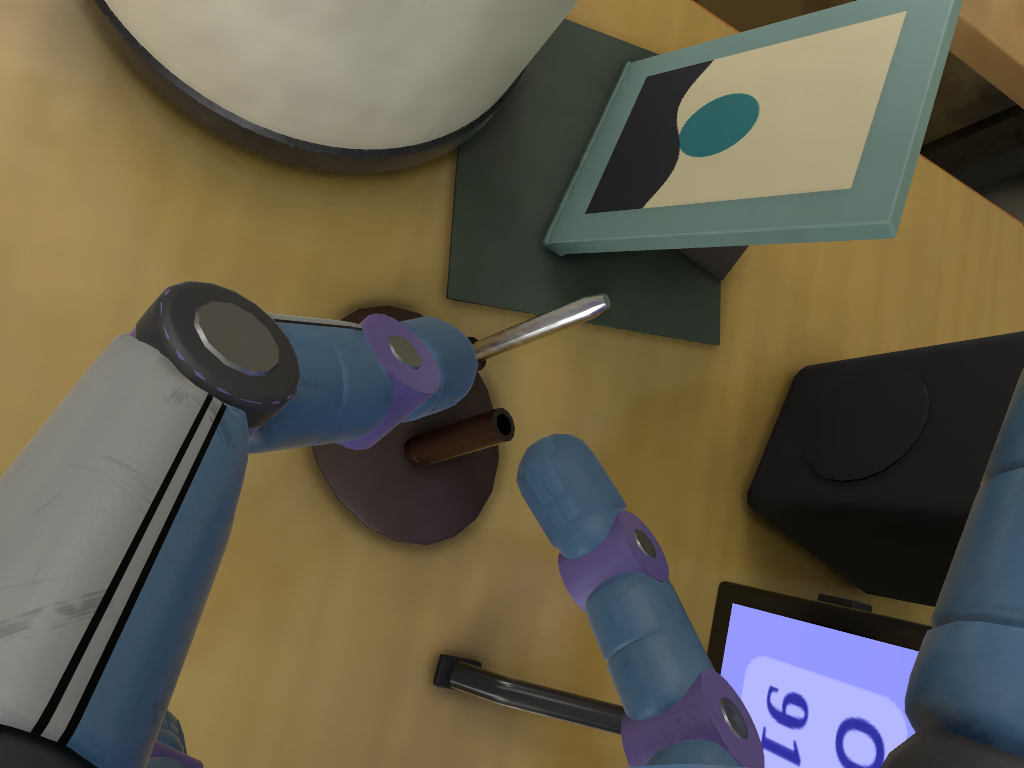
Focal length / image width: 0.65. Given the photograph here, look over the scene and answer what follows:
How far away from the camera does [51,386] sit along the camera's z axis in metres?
0.306

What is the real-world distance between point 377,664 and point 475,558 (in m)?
0.074

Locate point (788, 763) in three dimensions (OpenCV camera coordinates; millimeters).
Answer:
(123, 169, 302)

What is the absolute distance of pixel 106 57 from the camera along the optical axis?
33.0 cm

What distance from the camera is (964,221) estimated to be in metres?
0.609

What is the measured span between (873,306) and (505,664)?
0.402 m

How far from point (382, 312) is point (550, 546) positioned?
167mm

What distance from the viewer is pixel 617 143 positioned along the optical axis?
42.1 centimetres

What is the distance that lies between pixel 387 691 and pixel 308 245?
238 mm

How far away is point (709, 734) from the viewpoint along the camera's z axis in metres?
0.134

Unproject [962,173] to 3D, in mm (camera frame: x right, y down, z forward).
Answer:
(491, -229, 741)

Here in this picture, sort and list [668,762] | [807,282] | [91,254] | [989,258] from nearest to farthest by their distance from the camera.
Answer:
[668,762] → [91,254] → [807,282] → [989,258]

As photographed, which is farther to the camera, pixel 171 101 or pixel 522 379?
pixel 522 379

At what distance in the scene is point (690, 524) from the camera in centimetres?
44.7

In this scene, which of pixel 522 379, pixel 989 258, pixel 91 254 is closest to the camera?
pixel 91 254

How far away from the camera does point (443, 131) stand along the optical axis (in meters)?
0.360

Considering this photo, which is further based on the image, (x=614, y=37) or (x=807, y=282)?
(x=807, y=282)

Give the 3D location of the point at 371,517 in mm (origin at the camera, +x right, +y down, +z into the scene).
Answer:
(-72, 69, 350)

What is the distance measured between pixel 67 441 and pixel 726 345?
1.486 ft

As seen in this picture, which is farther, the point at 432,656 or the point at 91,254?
the point at 432,656

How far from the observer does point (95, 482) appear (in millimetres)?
65

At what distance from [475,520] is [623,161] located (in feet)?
0.753

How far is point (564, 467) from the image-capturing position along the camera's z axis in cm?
16.7
